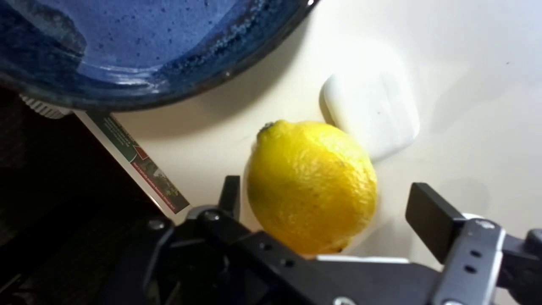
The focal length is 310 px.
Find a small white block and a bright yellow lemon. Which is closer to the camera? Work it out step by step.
Small white block: at (377, 117), depth ≈ 17.6 cm
Bright yellow lemon: at (311, 186), depth ≈ 14.3 cm
Depths: 14.3 < 17.6
Closer to the camera: bright yellow lemon
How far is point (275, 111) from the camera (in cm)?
18.8
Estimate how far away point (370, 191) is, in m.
0.151
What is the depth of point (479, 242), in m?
0.099
